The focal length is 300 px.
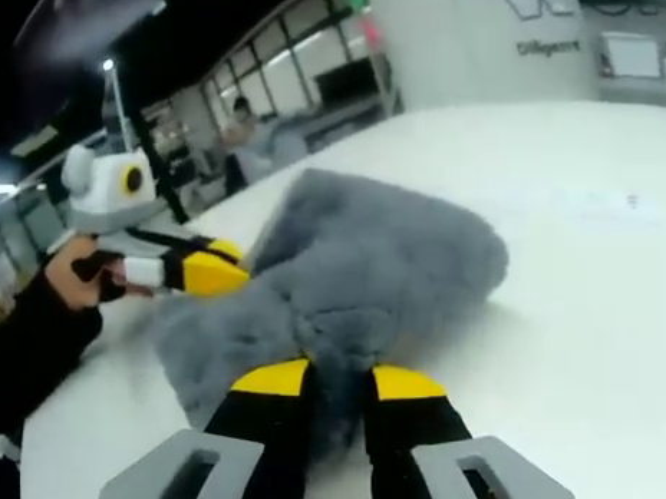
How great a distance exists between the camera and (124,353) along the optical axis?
0.860 feet

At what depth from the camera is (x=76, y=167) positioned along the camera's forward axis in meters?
0.179

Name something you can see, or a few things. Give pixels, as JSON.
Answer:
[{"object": "towel", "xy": [391, 255]}]

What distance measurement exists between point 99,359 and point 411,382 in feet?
1.151

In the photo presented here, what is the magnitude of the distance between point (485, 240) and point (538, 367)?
80 mm

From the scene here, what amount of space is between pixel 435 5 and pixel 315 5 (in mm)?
1944

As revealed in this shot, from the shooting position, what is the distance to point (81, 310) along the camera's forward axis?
9.17 inches

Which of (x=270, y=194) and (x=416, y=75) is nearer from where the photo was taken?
(x=270, y=194)

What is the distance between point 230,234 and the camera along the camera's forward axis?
1.547 ft

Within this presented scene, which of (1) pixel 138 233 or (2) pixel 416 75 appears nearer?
(1) pixel 138 233

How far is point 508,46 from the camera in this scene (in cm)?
184.9

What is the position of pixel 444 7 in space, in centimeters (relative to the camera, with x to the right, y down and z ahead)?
(109.2, -230.4, 209.4)

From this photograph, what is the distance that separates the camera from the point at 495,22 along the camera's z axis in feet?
5.820

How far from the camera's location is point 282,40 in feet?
12.775

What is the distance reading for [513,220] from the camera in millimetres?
250

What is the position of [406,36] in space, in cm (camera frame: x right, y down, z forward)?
(78.7, -221.1, 254.1)

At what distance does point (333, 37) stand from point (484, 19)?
87.81 inches

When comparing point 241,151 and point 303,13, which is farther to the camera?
point 303,13
